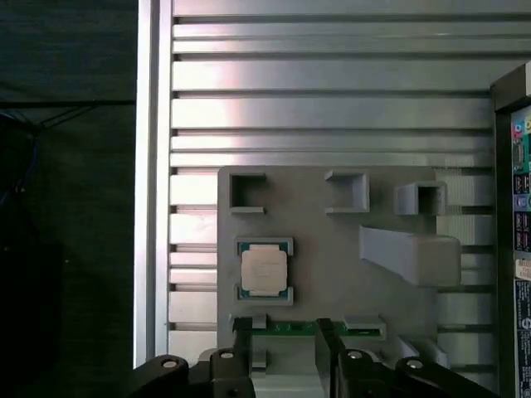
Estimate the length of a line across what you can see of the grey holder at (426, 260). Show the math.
Physical size ≈ 2.7 cm
Edges: (407, 280), (412, 234)
Size in pixels = √((412 - 407)² + (280 - 234)²) = 46 px
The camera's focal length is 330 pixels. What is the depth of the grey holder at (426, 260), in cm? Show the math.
Distance = focal length · physical size / size in pixels = 330 · 2.7 / 46 = 19.4 cm
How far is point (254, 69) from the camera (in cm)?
34.1
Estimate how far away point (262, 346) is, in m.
0.324
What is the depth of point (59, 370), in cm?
117.9
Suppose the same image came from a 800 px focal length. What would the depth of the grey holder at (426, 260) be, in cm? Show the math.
Distance = focal length · physical size / size in pixels = 800 · 2.7 / 46 = 47.0 cm
